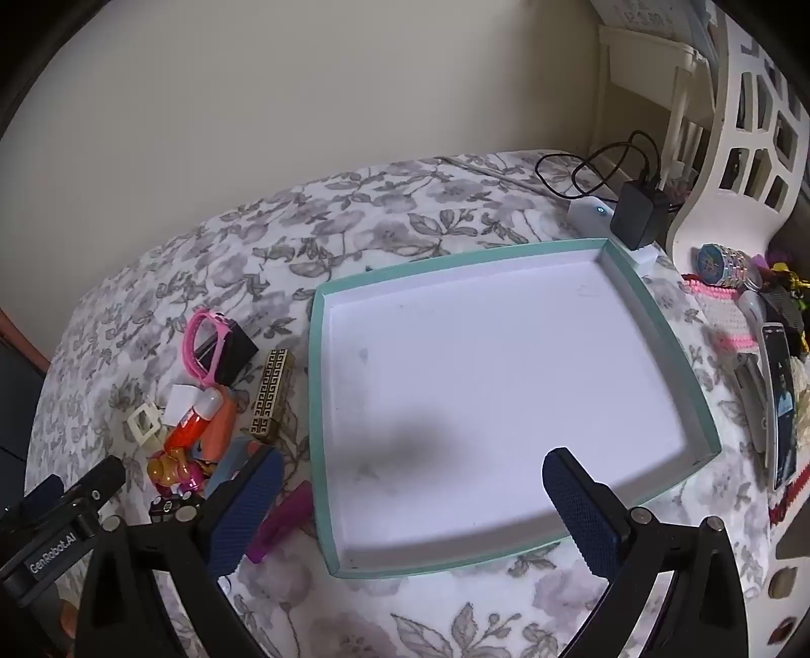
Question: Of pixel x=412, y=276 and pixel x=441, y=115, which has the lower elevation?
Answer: Pixel x=412, y=276

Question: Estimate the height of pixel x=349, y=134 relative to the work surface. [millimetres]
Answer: 59 mm

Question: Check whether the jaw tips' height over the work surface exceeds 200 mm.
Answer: Nope

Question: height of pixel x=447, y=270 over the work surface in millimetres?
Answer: 15 mm

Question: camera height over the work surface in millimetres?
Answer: 216 mm

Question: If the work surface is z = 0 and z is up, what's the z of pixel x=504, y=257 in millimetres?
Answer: 19 mm

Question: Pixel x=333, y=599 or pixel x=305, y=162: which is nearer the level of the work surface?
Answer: Pixel x=333, y=599

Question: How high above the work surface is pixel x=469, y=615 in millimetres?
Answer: 0 mm

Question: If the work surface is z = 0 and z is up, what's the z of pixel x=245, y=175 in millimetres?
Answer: 48 mm

